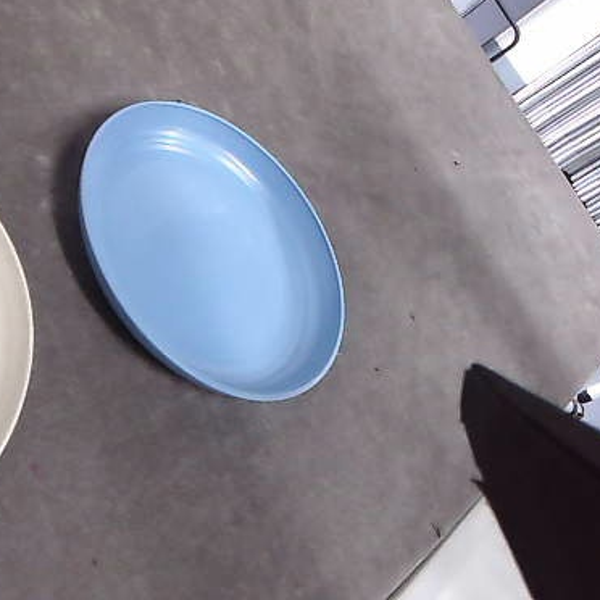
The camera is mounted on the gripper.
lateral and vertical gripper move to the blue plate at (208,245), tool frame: 0.8 centimetres to the right, then 10.7 centimetres down.
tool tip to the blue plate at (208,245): 33.2 centimetres.
